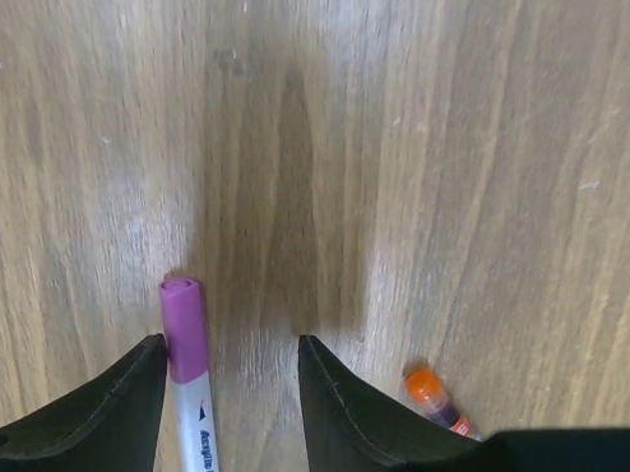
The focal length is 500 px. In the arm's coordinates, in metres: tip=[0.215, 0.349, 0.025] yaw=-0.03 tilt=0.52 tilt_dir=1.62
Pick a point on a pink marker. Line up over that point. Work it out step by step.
Pink marker: pixel (180, 294)
Where the gripper would land: (233, 329)
Gap right in the picture ≈ -0.015 m
Gap up in the picture ≈ 0.014 m
Picture right, in the arm's axes = (cos(yaw), sin(yaw)) = (cos(-0.03), sin(-0.03)) = (1.000, -0.030)
Picture up, in the arm's axes = (-sin(yaw), cos(yaw)) = (0.030, 1.000)
Move = gap right × picture right + gap up × picture up = -0.015 × (1.000, -0.030) + 0.014 × (0.030, 1.000) = (-0.015, 0.014) m
Target = tip + move = (0.215, 0.349) + (-0.015, 0.014) = (0.200, 0.363) m
Length of the move = √((-0.015)² + 0.014²) = 0.021 m
Lined up to begin with (within 0.02 m)? 0.021 ≥ 0.02, so no
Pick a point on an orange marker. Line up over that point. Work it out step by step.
Orange marker: pixel (424, 387)
Where the gripper would land: (233, 329)
Gap right in the picture ≈ 0.060 m
Gap up in the picture ≈ -0.016 m
Picture right, in the arm's axes = (cos(yaw), sin(yaw)) = (cos(-0.03), sin(-0.03)) = (1.000, -0.030)
Picture up, in the arm's axes = (-sin(yaw), cos(yaw)) = (0.030, 1.000)
Move = gap right × picture right + gap up × picture up = 0.060 × (1.000, -0.030) + (-0.016) × (0.030, 1.000) = (0.060, -0.018) m
Target = tip + move = (0.215, 0.349) + (0.060, -0.018) = (0.275, 0.331) m
Length of the move = √(0.060² + (-0.018)²) = 0.063 m
Lined up to begin with (within 0.02 m)? 0.063 ≥ 0.02, so no
